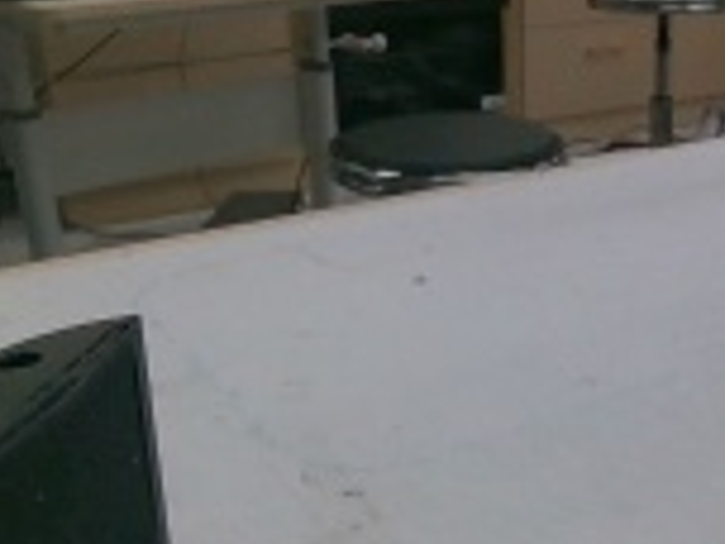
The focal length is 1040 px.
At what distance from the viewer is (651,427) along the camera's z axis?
28.9 centimetres

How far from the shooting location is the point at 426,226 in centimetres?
51.0

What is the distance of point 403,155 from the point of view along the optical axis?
1.278 m

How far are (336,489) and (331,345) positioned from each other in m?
0.103

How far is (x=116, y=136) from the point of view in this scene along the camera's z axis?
1983mm

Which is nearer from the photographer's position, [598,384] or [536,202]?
[598,384]

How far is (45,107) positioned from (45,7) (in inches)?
15.59

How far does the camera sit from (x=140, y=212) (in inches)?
77.67

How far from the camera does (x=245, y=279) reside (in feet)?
1.436

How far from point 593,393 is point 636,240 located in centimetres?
17.8

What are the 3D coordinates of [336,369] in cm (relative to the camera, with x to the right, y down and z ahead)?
(-0.7, 3.2, 34.2)

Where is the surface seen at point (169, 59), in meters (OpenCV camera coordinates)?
(-0.357, -0.404, 2.089)

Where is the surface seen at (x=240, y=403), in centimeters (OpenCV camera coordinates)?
(-3.5, 4.0, 32.1)

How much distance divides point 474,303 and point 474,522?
0.166 metres

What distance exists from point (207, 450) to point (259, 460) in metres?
0.017

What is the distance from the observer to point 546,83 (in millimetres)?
2639

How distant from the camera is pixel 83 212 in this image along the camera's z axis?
1.927 meters

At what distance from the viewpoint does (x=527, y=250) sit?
1.524ft

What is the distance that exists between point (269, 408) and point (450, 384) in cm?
5.6
